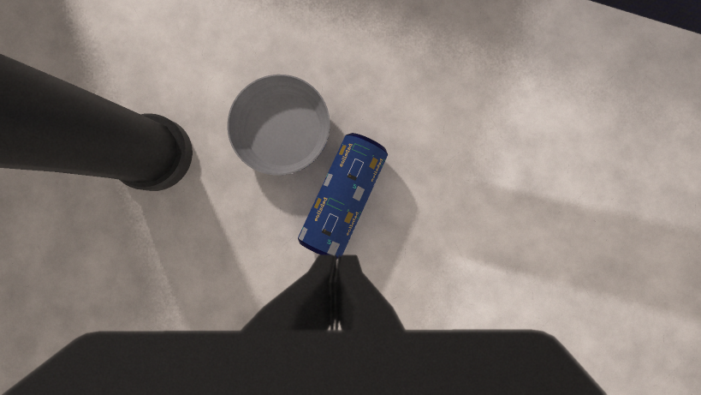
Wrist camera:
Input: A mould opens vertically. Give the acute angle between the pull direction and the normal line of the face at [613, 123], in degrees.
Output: 0
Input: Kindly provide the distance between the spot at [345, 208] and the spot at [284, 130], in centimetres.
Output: 12.8
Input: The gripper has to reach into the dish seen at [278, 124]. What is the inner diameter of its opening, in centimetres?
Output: 11.2
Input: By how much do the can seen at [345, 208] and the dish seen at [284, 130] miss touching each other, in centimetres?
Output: 1.6
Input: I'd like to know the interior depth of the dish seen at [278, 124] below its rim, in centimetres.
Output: 2.4
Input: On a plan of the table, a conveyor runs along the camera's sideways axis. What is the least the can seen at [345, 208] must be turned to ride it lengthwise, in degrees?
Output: 65
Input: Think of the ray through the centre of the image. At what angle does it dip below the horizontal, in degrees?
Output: 86
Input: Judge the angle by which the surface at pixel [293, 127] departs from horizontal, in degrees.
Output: 0
